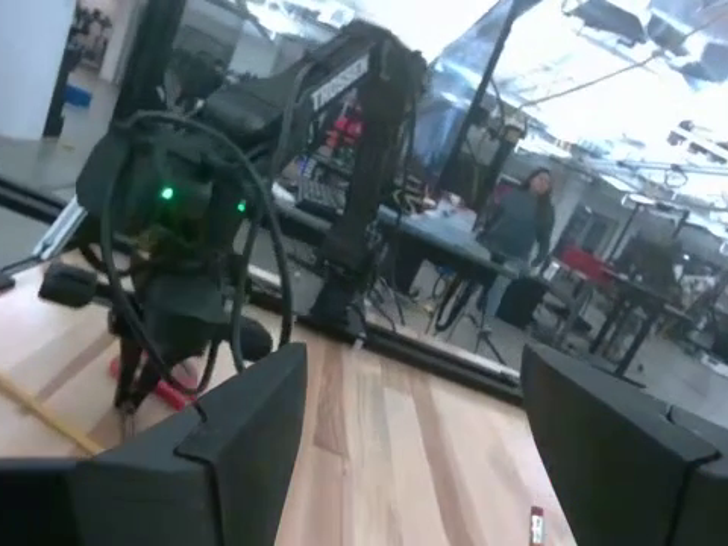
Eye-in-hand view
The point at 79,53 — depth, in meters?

I'd estimate 4.6 m.

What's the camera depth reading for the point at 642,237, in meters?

Roughly 4.3 m from the viewpoint.

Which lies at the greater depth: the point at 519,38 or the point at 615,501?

The point at 519,38 is deeper.

